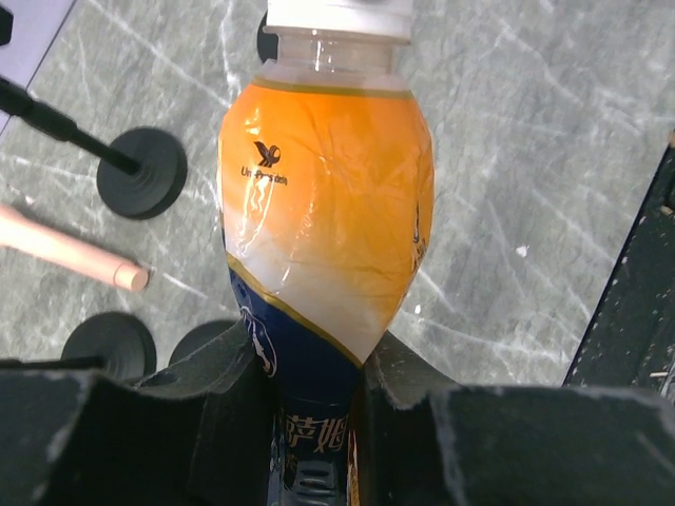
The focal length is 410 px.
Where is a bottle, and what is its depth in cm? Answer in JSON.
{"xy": [327, 157], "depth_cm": 7.6}
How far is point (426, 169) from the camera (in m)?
0.09
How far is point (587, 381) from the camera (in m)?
0.34
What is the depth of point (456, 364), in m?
0.36
